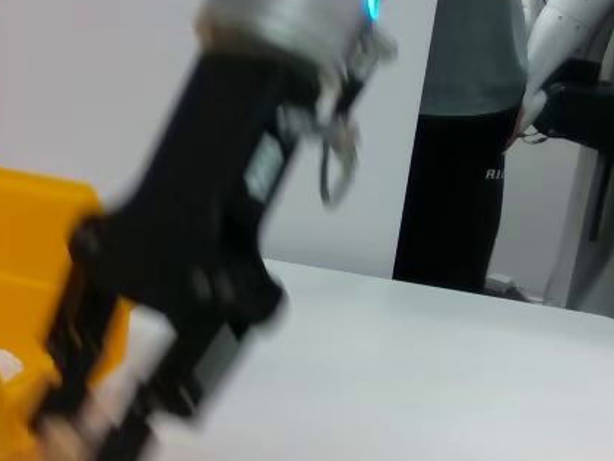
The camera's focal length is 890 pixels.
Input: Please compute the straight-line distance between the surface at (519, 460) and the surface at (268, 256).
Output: Measured in 3D, the distance from the surface at (519, 460) to the surface at (268, 256) is 379 millimetres.
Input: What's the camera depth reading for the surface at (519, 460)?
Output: The image puts the surface at (519, 460) at a depth of 513 millimetres.
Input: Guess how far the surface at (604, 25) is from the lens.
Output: Seen from the camera, the surface at (604, 25) lies at a depth of 1988 millimetres.
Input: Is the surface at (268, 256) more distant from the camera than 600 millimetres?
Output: yes
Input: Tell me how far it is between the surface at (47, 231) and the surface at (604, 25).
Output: The 3D distance between the surface at (47, 231) and the surface at (604, 25) comes to 1752 millimetres.
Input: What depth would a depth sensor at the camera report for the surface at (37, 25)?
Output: In camera coordinates, the surface at (37, 25) has a depth of 790 millimetres.
